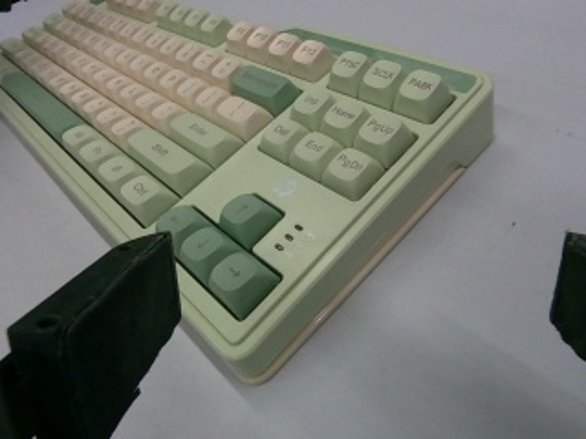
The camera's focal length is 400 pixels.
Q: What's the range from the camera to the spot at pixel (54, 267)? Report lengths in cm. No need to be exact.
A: 19 cm.
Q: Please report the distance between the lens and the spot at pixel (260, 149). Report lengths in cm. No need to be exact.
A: 17 cm.
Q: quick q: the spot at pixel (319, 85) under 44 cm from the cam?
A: Yes.
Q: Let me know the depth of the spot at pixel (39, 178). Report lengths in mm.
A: 248 mm.
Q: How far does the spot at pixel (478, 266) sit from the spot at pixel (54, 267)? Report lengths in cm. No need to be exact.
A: 19 cm.
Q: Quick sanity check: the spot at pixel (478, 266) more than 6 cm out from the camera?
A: Yes.
